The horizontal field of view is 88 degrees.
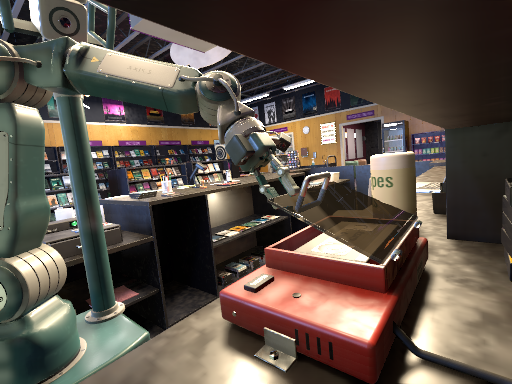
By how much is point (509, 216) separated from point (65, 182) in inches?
184.81

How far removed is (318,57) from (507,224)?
1.629 ft

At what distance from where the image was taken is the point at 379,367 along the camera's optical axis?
0.749ft

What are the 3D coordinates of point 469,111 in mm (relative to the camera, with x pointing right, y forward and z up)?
(203, 252, 77)

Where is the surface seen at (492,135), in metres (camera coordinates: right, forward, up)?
(0.442, 0.495, 0.105)

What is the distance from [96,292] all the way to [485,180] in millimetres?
884

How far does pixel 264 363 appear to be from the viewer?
268mm

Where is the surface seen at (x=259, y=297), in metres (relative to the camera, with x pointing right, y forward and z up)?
(0.004, 0.310, -0.124)

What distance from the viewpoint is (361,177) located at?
388.4cm

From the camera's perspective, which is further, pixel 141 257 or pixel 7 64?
pixel 141 257

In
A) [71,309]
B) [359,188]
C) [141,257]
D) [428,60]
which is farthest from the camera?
[359,188]

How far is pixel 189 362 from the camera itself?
0.28m

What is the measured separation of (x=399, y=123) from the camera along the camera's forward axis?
24.607 ft

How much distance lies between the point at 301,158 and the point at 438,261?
33.121ft

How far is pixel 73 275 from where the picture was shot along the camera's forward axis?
2083 millimetres

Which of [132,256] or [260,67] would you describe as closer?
[132,256]

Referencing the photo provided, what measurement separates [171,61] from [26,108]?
7877mm

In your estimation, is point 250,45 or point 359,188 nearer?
point 250,45

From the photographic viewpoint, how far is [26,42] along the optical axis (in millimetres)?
5576

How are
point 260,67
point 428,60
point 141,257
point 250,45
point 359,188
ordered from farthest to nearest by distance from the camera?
point 260,67 > point 359,188 > point 141,257 > point 428,60 > point 250,45

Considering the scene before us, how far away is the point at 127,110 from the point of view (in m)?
7.77

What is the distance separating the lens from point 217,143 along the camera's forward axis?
1044.6 centimetres

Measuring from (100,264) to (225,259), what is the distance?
7.810 ft
